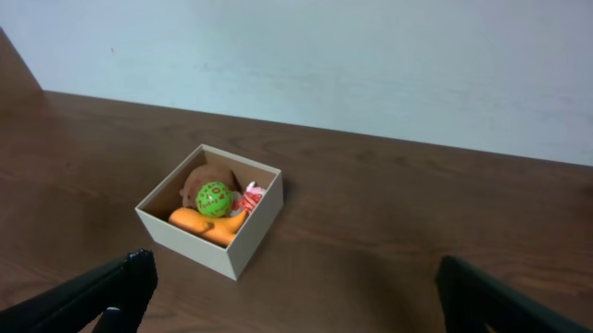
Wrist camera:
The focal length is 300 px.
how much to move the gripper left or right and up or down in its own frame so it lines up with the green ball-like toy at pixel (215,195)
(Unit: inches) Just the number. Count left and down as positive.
[+5.4, +7.5]
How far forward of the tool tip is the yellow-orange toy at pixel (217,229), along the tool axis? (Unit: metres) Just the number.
0.346
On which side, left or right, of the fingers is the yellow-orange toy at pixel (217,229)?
left
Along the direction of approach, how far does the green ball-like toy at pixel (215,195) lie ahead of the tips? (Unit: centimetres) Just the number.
37.7
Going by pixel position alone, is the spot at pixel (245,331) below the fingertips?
yes
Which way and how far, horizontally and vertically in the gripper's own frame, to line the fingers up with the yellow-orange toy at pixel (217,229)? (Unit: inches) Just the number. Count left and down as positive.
[+5.2, +9.5]
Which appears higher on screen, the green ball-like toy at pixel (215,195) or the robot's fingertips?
the green ball-like toy at pixel (215,195)
